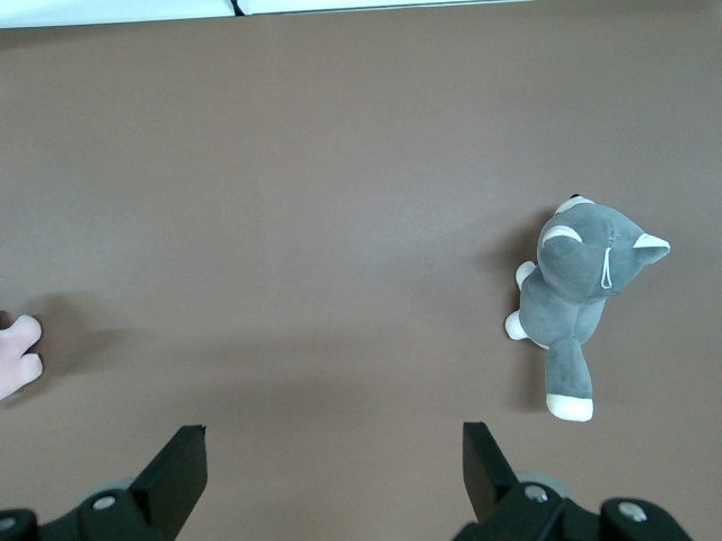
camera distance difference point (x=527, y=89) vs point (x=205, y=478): 47.3 centimeters
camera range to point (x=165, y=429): 62.8 centimeters
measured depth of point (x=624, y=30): 62.1 centimeters
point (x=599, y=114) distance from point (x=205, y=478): 68.4 centimeters
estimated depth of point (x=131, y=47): 62.4 centimeters
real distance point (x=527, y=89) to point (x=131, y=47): 57.4 centimeters
